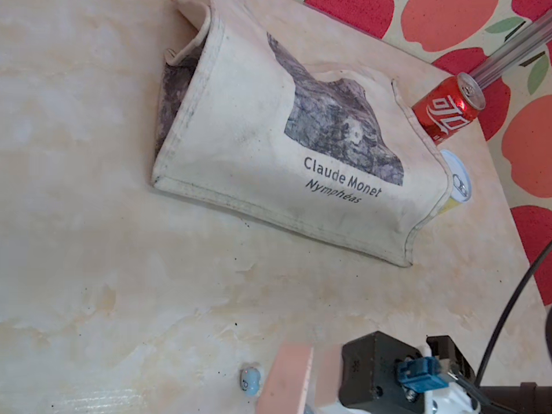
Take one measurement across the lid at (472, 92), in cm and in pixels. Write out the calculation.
Real size ≈ 5.5 cm
Edges: (457, 74), (484, 106)
Apparent size = √((484 − 457)² + (106 − 74)²) = 42 px
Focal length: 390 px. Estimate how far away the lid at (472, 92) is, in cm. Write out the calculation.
Distance = focal length × real size ÷ apparent size = 390 × 5.5 ÷ 42 = 51.1 cm
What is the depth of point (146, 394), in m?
0.303
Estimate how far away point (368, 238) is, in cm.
48.5
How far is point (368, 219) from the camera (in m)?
0.460
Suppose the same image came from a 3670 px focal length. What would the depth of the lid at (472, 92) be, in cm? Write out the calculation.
Distance = focal length × real size ÷ apparent size = 3670 × 5.5 ÷ 42 = 480.6 cm
